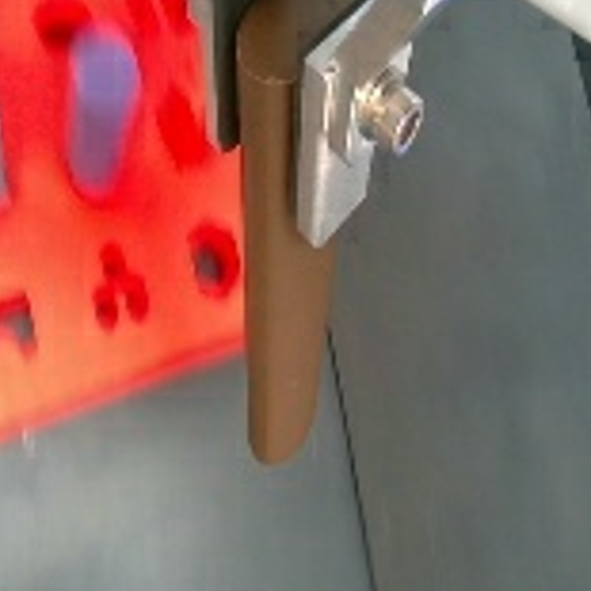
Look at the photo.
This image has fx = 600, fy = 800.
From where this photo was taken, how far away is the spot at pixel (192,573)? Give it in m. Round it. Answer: 0.42
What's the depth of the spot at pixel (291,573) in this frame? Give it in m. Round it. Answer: 0.45
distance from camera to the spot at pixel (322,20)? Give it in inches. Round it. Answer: 5
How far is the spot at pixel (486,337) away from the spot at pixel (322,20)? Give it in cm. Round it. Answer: 33
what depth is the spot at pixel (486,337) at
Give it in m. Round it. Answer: 0.43
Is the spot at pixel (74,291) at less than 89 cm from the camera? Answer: Yes
